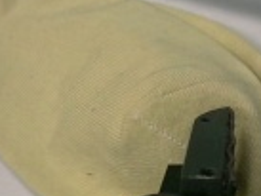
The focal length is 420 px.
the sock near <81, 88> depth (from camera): 14 centimetres.
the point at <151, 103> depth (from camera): 11 centimetres.
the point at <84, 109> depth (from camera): 13 centimetres.
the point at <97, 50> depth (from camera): 15 centimetres.
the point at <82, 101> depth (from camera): 13 centimetres.
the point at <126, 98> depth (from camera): 12 centimetres.
